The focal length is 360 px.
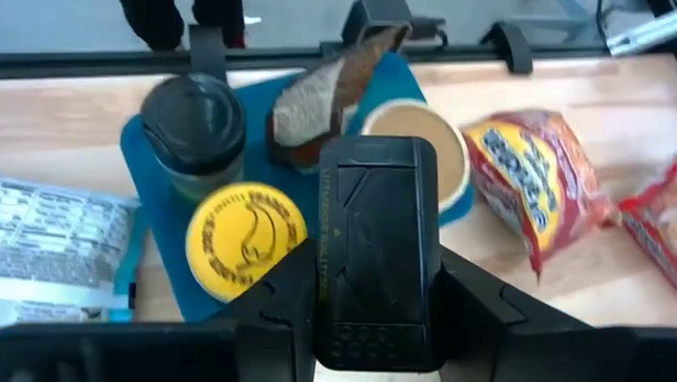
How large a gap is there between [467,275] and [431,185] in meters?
0.02

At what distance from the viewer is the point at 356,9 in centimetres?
27.7

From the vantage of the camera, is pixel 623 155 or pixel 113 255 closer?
pixel 113 255

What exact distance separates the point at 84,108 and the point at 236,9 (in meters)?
0.92

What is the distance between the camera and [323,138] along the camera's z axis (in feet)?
0.77

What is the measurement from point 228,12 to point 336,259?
1117 millimetres

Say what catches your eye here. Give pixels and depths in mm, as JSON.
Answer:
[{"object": "dark oblong block", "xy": [376, 244], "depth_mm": 83}, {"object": "yellow-lidded can", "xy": [247, 239], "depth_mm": 142}, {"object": "tan cup", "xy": [451, 165], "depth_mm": 176}, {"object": "dark cup", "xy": [192, 123], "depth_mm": 153}]

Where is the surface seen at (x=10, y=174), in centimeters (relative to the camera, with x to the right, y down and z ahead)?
(-20.8, -1.0, 22.4)

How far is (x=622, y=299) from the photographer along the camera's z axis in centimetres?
32.0

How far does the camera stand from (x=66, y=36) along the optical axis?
3.519 ft

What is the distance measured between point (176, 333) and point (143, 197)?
0.16 m

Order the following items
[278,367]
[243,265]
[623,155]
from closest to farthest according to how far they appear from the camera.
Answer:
[278,367]
[243,265]
[623,155]

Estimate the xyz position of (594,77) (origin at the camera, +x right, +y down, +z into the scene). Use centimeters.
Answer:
(28.7, -12.7, 39.7)

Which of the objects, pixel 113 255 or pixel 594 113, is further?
pixel 594 113

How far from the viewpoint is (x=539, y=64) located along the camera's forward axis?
37.9 centimetres

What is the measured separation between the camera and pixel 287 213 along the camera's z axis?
0.495ft

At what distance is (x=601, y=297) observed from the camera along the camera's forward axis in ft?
1.03

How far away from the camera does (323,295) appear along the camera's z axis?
0.267 feet
